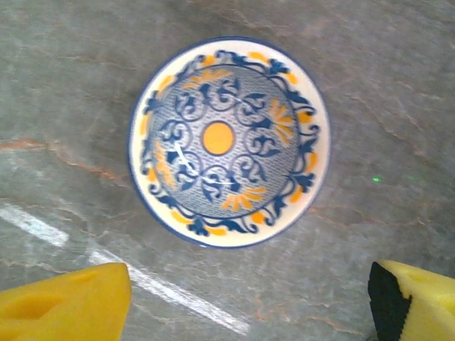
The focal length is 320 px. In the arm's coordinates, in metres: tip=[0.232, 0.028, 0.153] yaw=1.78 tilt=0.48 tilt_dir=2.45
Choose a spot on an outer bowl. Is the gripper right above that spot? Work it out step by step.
Outer bowl: pixel (228, 144)
Spot straight below the gripper: (179, 189)
Gap right in the picture ≈ 0.038 m
Gap up in the picture ≈ 0.025 m
Picture right, in the arm's axes = (cos(yaw), sin(yaw)) = (cos(1.78), sin(1.78)) = (-0.208, 0.978)
Picture up, in the arm's axes = (-sin(yaw), cos(yaw)) = (-0.978, -0.208)
Move = gap right × picture right + gap up × picture up = 0.038 × (-0.208, 0.978) + 0.025 × (-0.978, -0.208) = (-0.032, 0.032) m
New position = tip + move = (0.232, 0.028) + (-0.032, 0.032) = (0.200, 0.060) m
Distance to move = √((-0.032)² + 0.032²) = 0.045 m
Lined up (within 0.02 m)? 0.045 ≥ 0.02, so no
